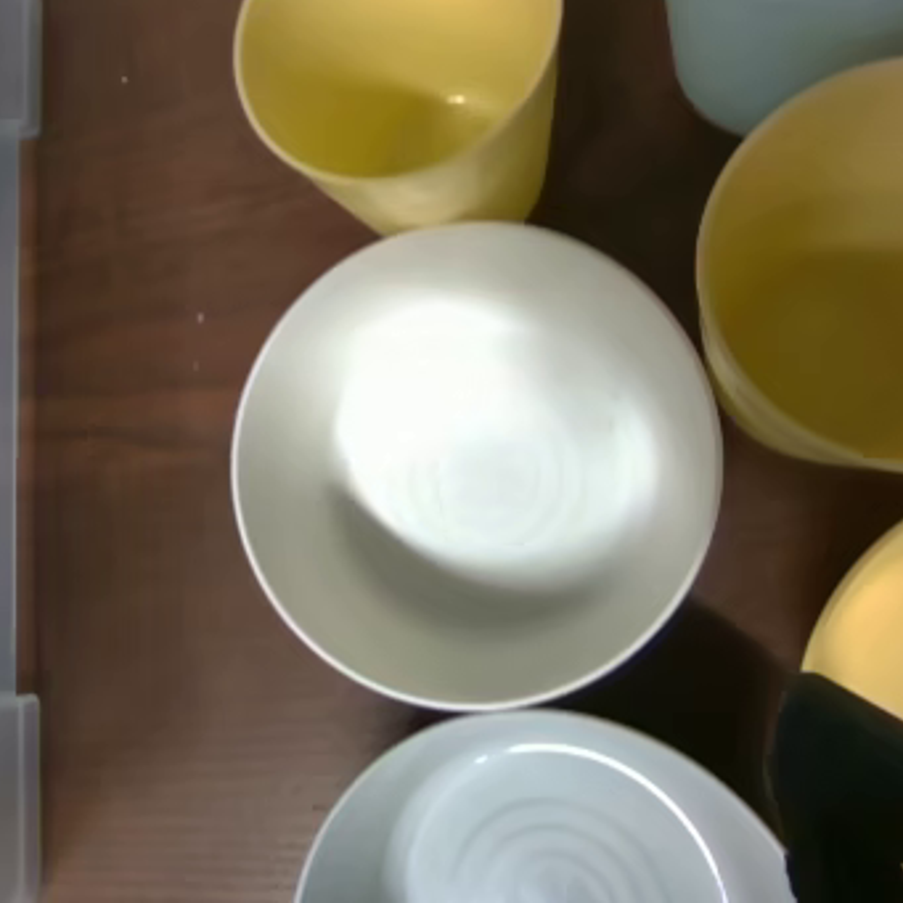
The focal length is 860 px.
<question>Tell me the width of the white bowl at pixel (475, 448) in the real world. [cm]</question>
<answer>It's about 11.8 cm across.</answer>
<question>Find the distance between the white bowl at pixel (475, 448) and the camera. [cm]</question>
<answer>Depth: 25.2 cm.</answer>
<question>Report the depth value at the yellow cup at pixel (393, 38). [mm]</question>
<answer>Approximately 240 mm.</answer>
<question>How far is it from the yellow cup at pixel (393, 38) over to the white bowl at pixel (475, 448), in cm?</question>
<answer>The distance is about 11.9 cm.</answer>
